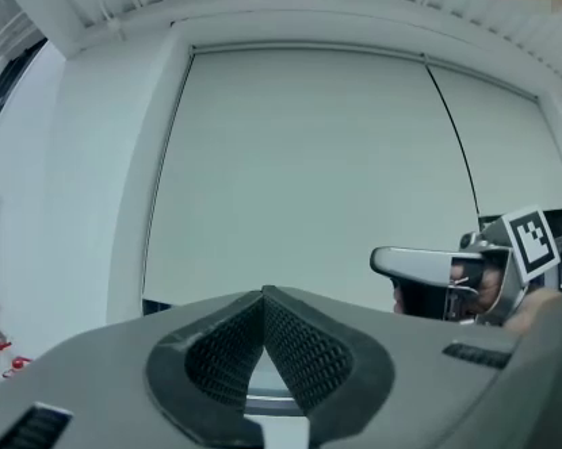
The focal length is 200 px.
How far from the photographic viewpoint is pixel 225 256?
0.849 m

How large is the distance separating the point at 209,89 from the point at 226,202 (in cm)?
71.3

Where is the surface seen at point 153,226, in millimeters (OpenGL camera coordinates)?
(-599, -25, -864)

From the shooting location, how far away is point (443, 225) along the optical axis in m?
0.864

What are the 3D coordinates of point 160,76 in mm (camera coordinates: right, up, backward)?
(-619, 753, -770)

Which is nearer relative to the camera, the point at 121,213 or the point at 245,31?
the point at 121,213

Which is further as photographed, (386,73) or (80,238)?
(386,73)

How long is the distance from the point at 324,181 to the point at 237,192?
393mm

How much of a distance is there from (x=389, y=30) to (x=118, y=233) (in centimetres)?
191.8

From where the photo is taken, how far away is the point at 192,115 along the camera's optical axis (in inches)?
37.56

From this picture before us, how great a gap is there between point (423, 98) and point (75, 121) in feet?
6.916

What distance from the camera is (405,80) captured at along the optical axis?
0.996 m

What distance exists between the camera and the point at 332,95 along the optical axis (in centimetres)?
96.9

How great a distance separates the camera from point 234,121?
946 millimetres

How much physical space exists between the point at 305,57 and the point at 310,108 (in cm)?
44.0

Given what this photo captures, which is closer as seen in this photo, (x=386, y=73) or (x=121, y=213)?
(x=121, y=213)

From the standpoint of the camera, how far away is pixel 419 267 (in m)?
0.167

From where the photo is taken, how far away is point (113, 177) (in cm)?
68.7

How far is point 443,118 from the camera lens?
95.5cm

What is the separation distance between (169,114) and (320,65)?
948mm

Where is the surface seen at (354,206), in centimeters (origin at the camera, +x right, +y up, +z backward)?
(32.2, 7.5, -87.8)
